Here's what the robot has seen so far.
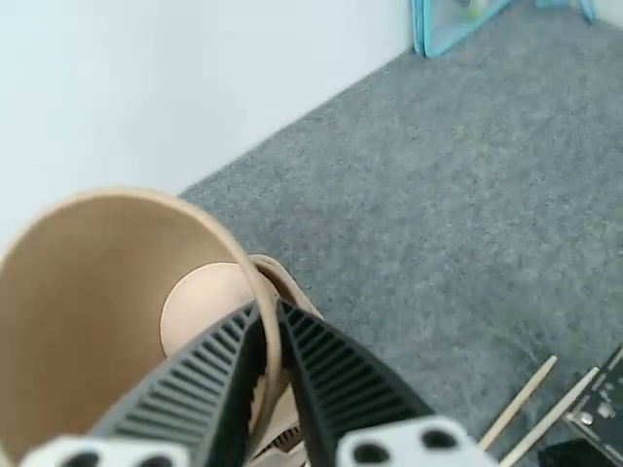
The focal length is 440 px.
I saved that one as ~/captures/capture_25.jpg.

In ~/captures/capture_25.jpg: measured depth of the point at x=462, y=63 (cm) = 46
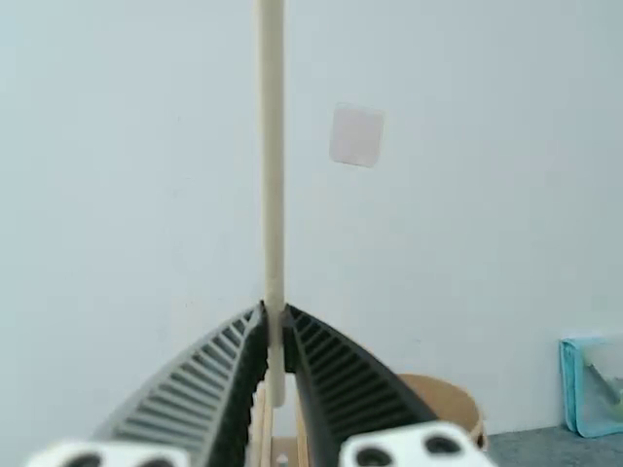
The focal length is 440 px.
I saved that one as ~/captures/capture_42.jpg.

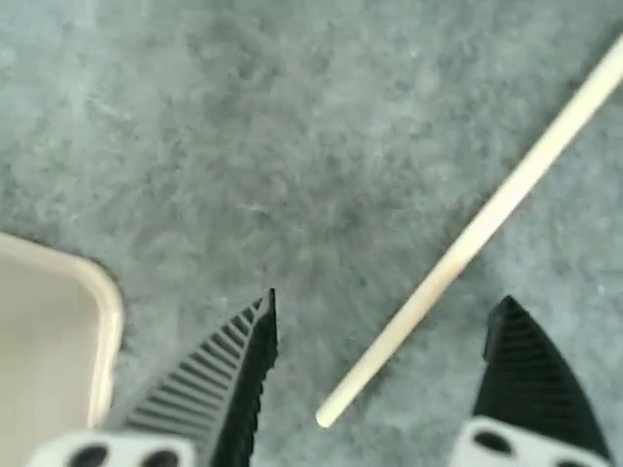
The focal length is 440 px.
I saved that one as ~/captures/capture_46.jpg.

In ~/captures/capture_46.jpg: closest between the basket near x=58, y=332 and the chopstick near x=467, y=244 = chopstick
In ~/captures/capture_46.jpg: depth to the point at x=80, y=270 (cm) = 14
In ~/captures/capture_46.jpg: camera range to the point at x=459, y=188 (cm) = 12
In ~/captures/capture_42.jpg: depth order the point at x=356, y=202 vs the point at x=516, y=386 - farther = point at x=516, y=386
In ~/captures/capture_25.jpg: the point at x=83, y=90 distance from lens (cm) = 34
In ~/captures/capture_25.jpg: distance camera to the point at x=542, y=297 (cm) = 33
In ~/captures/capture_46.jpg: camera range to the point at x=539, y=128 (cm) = 11
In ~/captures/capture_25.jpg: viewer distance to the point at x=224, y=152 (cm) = 46
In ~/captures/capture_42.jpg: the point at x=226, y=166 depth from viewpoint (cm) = 43
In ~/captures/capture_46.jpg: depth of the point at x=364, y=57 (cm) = 12
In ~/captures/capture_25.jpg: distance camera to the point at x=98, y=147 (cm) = 38
